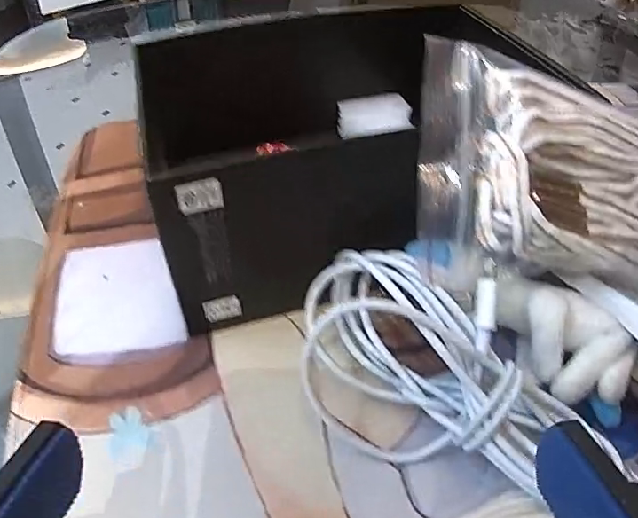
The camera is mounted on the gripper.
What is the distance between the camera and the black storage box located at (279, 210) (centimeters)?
17.3
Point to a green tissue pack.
not found
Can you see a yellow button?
no
